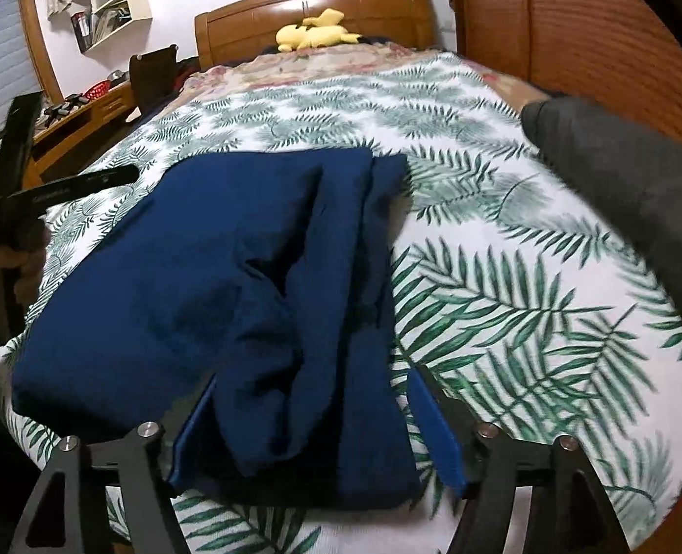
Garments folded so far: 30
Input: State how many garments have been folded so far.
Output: So far, 30 garments have been folded.
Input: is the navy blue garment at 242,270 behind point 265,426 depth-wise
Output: Yes
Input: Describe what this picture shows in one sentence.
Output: A partly folded navy blue cloth lies on a bed with a white and green leaf-print cover, with dark gripper jaws in the foreground and a yellow plush toy near the wooden headboard.
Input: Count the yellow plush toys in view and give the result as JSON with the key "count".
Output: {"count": 1}
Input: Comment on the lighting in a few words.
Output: Bright and fairly even indoor light.
